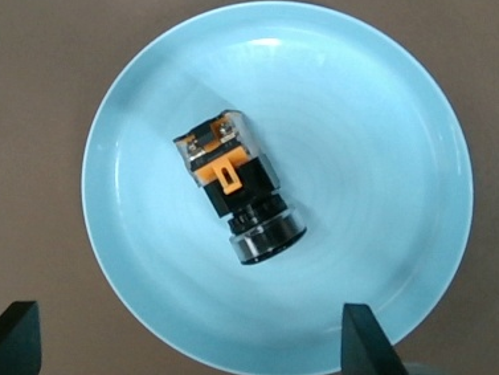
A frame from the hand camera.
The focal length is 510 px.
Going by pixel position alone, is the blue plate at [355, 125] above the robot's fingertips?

Yes

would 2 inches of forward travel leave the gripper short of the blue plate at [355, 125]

Yes

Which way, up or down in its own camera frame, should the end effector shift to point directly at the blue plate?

Up

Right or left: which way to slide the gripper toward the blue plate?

Right

